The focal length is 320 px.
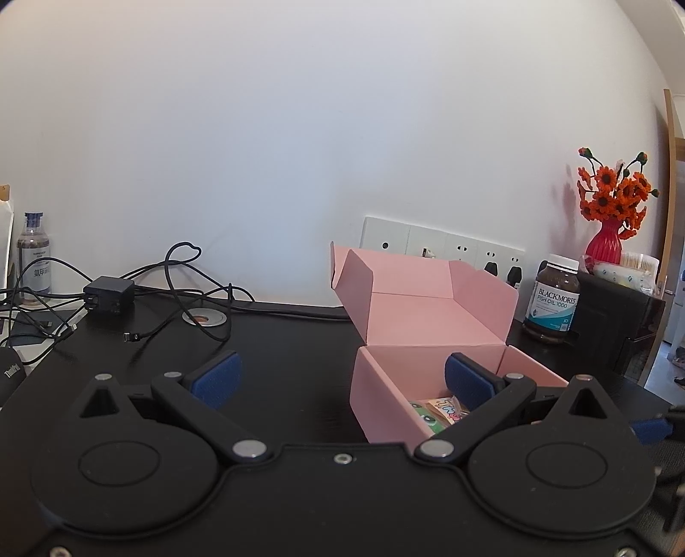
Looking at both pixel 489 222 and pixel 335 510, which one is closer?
pixel 335 510

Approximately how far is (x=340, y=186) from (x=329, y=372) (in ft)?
1.015

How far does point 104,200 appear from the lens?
389 mm

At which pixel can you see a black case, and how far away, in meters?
[617, 309], 0.438 meters

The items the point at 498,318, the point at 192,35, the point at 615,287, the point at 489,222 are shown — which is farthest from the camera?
the point at 489,222

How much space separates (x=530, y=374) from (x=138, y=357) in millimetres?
379

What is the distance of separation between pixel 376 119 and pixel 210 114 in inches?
10.79

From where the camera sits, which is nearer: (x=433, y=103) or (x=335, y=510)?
(x=335, y=510)

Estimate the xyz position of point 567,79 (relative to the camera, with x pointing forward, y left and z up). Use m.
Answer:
(0.605, -0.640, 0.570)

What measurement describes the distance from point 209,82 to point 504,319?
0.526 meters

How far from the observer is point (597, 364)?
1.402 ft

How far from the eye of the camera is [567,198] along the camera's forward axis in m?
0.686

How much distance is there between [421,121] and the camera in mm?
521

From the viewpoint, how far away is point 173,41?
356mm

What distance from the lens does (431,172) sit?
54.9 cm

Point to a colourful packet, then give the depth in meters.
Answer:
(445,411), 0.254 meters

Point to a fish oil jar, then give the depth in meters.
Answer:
(555, 300), 0.488 meters

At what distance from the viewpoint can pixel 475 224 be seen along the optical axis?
1.989ft

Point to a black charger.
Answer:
(109, 296)

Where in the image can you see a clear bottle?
(33, 257)

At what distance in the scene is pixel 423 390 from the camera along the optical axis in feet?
0.917

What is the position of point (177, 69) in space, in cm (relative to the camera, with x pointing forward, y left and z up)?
(37.5, 26.2, 33.1)
